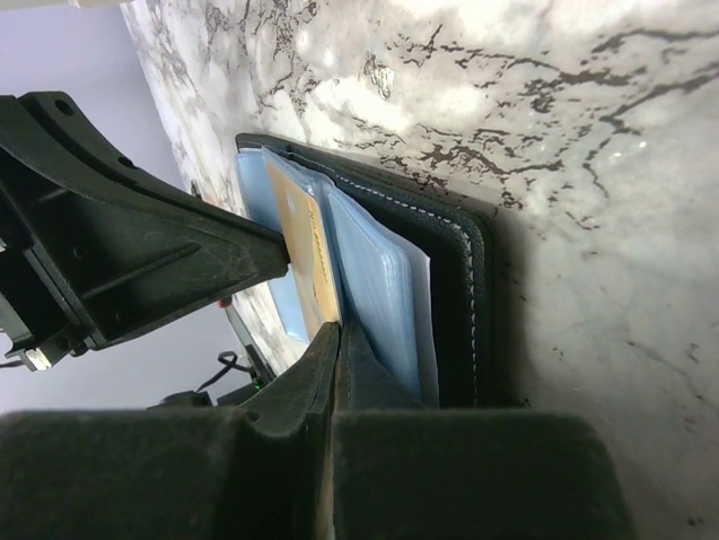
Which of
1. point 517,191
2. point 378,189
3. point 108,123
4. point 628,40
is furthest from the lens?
point 108,123

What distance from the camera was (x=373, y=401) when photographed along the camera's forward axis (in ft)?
0.27

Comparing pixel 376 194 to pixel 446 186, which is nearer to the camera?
pixel 446 186

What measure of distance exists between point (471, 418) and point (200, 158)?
1.324 feet

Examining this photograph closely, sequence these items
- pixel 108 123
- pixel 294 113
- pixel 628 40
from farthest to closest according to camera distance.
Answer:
pixel 108 123
pixel 294 113
pixel 628 40

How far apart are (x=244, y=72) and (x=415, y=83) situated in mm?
120

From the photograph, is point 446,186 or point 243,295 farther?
point 243,295

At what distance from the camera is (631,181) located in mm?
52

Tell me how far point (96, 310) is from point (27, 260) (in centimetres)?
3.0

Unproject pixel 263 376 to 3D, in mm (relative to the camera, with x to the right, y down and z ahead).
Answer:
(-120, 133, 552)

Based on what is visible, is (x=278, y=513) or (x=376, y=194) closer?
(x=278, y=513)

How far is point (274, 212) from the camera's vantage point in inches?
7.18

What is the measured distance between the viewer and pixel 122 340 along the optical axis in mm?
182

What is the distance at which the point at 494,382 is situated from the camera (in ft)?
0.31

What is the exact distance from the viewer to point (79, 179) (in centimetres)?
16.3

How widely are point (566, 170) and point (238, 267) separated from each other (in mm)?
146

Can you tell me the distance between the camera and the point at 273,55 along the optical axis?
0.14 m

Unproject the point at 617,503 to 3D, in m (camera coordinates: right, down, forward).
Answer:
(0.018, 0.016, 0.030)

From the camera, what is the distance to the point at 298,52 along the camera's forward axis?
4.91 inches

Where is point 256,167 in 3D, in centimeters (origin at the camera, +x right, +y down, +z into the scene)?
(-4.1, -4.1, 17.9)

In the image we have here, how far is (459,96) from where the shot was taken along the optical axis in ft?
0.24

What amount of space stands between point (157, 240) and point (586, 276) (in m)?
0.16

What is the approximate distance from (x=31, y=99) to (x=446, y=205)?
7.03 inches
